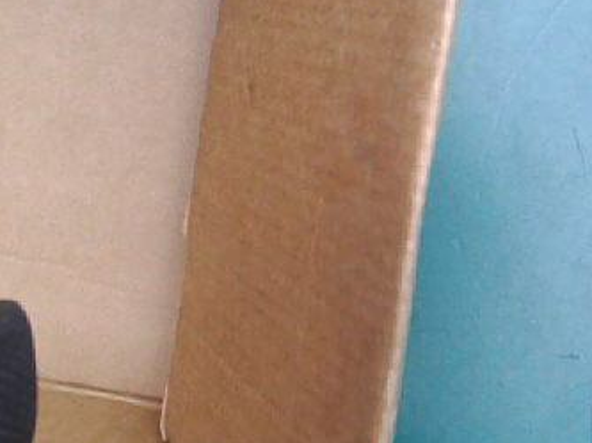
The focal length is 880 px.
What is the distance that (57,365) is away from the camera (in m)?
0.285

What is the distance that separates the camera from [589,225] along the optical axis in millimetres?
262

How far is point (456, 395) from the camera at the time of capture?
0.891 feet

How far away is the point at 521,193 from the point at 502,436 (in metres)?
0.074

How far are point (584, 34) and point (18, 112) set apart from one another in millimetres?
174

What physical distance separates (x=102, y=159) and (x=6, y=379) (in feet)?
0.550

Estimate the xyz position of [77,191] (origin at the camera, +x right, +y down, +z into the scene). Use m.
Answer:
(-0.068, -0.010, 0.277)

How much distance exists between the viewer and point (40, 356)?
11.22 inches

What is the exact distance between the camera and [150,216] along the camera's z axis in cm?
27.5

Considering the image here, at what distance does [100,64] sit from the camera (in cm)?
27.1

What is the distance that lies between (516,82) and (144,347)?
140 millimetres

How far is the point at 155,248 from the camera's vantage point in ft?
0.906

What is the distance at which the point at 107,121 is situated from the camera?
27.3 cm

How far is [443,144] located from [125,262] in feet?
0.345

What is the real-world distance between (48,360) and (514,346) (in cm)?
14.4

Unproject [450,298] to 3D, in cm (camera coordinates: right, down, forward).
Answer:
(4.7, 2.3, 26.8)

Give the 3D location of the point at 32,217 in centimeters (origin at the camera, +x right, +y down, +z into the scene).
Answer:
(-8.3, -0.1, 28.0)

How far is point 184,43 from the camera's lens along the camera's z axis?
0.267 metres
